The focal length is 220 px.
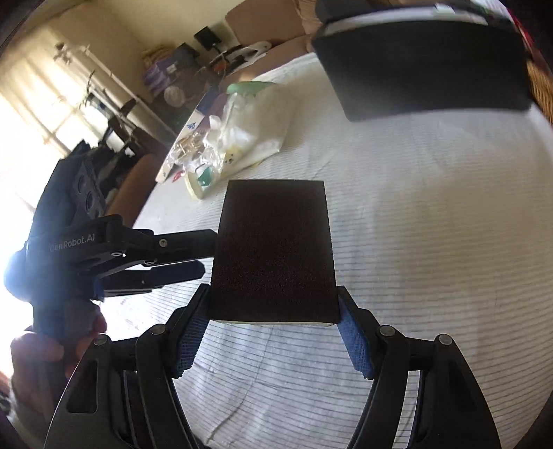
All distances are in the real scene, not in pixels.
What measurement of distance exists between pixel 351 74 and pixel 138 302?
1.419ft

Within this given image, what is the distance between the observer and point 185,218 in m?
0.330

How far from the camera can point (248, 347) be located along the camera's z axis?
0.154 metres

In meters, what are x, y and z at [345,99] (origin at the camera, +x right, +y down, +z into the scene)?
(0.081, -0.147, 0.212)

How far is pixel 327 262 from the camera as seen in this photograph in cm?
11.4

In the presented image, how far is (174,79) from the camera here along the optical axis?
56.97 inches

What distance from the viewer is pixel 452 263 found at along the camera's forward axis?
0.107 m

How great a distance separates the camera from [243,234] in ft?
0.406

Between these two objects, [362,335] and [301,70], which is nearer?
[362,335]

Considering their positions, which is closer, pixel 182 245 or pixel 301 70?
pixel 182 245

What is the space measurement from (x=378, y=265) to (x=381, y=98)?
0.188m

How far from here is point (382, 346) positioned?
6.5 centimetres

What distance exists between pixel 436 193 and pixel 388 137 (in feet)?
0.293

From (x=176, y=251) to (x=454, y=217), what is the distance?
192 mm

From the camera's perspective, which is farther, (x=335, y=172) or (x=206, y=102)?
(x=206, y=102)

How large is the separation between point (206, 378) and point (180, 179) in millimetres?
422

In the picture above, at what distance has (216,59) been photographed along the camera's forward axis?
3.698ft

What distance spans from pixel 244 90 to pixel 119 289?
40.2cm

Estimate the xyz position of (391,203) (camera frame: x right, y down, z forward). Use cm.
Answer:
(9.4, -1.7, 15.7)

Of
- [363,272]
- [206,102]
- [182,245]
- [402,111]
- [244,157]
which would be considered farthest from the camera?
[206,102]

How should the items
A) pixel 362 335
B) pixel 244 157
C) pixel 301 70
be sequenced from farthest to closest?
pixel 301 70 > pixel 244 157 > pixel 362 335

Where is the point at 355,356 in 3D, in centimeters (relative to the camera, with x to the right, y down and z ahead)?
(3.3, 5.5, 7.3)

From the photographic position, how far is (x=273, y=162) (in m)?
0.277
